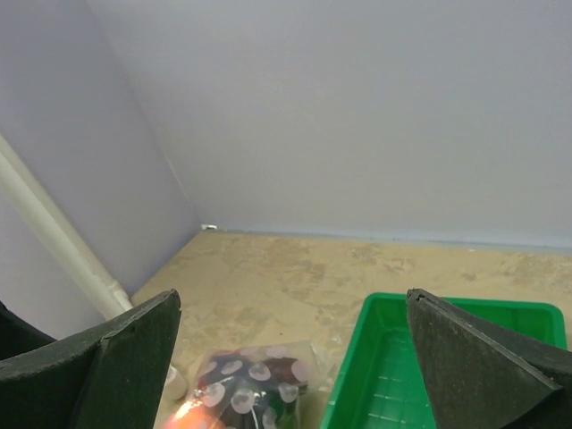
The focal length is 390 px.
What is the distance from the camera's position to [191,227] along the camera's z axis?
3.557 feet

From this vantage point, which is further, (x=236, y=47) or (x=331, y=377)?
(x=236, y=47)

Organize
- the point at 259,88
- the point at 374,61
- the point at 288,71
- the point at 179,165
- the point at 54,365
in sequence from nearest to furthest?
1. the point at 54,365
2. the point at 374,61
3. the point at 288,71
4. the point at 259,88
5. the point at 179,165

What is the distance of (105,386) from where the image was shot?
0.088m

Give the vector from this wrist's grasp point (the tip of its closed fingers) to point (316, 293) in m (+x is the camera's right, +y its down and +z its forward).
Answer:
(0.054, 0.117, 0.560)

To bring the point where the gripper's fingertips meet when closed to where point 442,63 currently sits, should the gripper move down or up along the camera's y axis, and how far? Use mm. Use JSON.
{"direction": "up", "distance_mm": 245}

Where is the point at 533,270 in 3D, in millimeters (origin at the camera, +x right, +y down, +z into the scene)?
(384, 87, 585)

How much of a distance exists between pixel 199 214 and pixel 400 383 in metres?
0.730

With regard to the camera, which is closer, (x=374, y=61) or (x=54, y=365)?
(x=54, y=365)

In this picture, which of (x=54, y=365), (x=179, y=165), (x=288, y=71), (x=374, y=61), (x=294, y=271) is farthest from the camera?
(x=179, y=165)

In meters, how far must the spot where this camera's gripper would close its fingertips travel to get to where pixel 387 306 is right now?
0.451

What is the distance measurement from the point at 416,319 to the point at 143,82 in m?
0.897

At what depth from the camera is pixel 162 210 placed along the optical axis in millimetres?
1005

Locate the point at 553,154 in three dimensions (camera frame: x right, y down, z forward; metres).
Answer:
(0.386, -0.087, 0.544)

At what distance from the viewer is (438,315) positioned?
0.362ft

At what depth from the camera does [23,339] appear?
1.221 feet

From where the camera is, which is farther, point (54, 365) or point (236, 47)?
point (236, 47)

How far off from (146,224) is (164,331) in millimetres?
893

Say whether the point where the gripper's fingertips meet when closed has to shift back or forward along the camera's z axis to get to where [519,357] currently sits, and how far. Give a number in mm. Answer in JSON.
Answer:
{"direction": "back", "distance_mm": 77}

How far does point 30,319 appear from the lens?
0.763 metres

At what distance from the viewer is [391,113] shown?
24.92 inches

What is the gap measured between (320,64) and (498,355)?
0.631m

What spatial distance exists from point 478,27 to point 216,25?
0.436 m

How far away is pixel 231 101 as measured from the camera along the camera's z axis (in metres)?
0.787

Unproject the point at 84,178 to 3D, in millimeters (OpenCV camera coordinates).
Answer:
(-431, -77, 841)

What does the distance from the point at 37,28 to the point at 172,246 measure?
550 millimetres

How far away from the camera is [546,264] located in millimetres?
585
